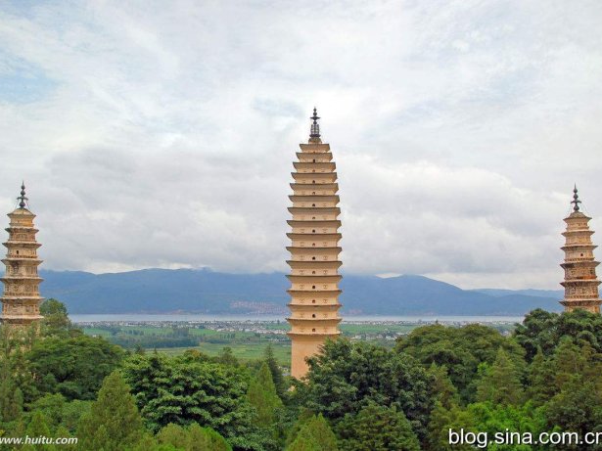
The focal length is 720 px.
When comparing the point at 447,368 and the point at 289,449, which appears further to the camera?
the point at 447,368

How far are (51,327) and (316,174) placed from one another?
23938mm

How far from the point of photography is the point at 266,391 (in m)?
40.8

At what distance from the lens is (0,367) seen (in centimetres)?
3918

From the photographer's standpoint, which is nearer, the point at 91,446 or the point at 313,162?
the point at 91,446

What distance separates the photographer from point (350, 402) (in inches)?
1346

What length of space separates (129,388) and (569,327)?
25.8 meters

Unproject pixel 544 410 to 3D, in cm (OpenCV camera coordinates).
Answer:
(973, 738, 2899)

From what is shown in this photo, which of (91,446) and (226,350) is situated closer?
(91,446)

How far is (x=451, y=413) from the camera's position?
32.7 meters

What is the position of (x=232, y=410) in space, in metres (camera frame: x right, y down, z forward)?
(-3.15, 8.50, 33.15)

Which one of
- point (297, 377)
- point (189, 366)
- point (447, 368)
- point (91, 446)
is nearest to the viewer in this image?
point (91, 446)

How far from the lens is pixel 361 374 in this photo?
35.4 meters

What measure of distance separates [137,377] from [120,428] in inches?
270

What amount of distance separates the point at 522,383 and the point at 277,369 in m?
24.7

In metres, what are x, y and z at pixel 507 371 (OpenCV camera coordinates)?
(9.83, 6.94, 34.55)

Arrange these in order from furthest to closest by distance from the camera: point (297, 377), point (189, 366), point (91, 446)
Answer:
point (297, 377)
point (189, 366)
point (91, 446)

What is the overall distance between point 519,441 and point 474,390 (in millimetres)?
11825

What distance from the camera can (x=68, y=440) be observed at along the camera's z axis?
26381mm

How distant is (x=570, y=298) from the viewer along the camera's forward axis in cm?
5354

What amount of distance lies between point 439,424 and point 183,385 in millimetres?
11651

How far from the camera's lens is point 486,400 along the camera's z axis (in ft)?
112

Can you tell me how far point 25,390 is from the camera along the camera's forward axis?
39.2m
